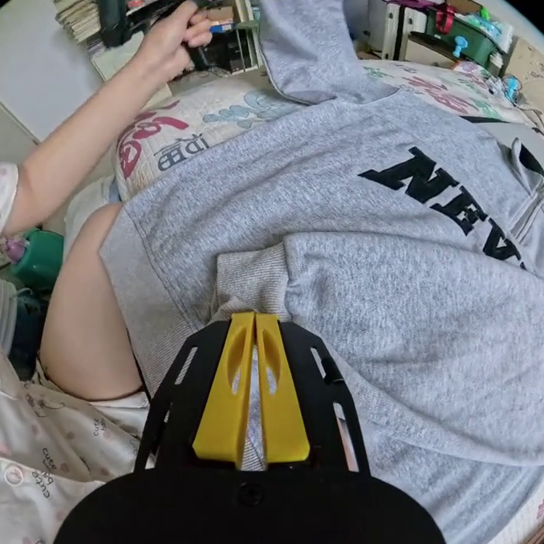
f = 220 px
If I drew a straight line from the spot at (66, 319) to the spot at (157, 144), how long would it be, in mm? Use a full sentence. The Euclidean distance from the spot at (66, 319) to the spot at (157, 144) measures 327 mm.
Can you tell me whether the spot at (66, 319) or the spot at (157, 144) is closer to the camera? Use a full sentence. Looking at the spot at (66, 319) and the spot at (157, 144), what sits nearer the lens is the spot at (66, 319).
How far does the camera sit from the spot at (397, 193), in mm? Tell me briefly. The scene depth at the spot at (397, 193) is 234 mm.
Is the spot at (230, 144) nearer than 700 mm to the camera or not? Answer yes or no. yes
What's the z-distance of the spot at (74, 344) from the camera, in mm? Tell me briefly. The depth of the spot at (74, 344) is 218 mm.
what is distance between the spot at (318, 211) and the spot at (114, 416)
I need it in mm. Use a full sentence. distance from the spot at (318, 211) to the spot at (114, 416) is roughly 378 mm
What's the camera's distance to the spot at (114, 416), in mm? Tell me briefly. The scene depth at the spot at (114, 416) is 226 mm.
Length of the straight line joining the spot at (74, 344) and the spot at (230, 144), in mm? Use a full sentence. The direct distance between the spot at (74, 344) and the spot at (230, 144) works out to 348 mm.
